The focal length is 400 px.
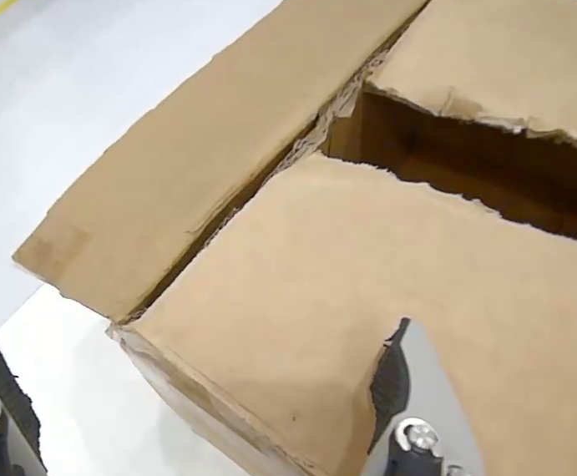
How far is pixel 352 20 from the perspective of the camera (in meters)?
0.273

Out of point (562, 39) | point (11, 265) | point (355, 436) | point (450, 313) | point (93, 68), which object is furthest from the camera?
point (93, 68)

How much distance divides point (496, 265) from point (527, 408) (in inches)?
1.71

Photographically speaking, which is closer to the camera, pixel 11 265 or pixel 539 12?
pixel 539 12

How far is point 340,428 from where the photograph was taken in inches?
4.07

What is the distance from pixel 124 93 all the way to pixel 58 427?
1.642 m

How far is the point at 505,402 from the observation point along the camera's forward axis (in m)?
0.109

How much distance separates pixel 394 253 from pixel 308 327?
38mm

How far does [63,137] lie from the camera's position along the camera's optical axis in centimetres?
148.6

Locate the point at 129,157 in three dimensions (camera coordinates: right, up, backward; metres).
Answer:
(-0.089, 0.047, -0.222)

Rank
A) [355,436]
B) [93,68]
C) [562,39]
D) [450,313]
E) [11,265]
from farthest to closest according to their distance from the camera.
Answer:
[93,68]
[11,265]
[562,39]
[450,313]
[355,436]

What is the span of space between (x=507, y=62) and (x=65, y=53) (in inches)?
83.85

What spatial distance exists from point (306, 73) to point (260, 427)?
19.8 centimetres

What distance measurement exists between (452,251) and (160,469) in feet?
0.735

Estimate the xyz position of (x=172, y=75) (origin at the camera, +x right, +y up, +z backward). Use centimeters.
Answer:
(-47.5, 67.2, -169.6)

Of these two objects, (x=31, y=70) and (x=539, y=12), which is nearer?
(x=539, y=12)

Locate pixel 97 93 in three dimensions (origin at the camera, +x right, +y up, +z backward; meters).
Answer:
(-0.788, 0.613, -1.639)

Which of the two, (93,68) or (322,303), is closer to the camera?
(322,303)

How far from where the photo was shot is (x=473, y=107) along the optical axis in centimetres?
21.6

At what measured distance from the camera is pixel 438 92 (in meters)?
0.225

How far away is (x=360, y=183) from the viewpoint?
0.517 feet

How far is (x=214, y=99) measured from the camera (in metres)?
0.243

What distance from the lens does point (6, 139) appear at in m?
1.494
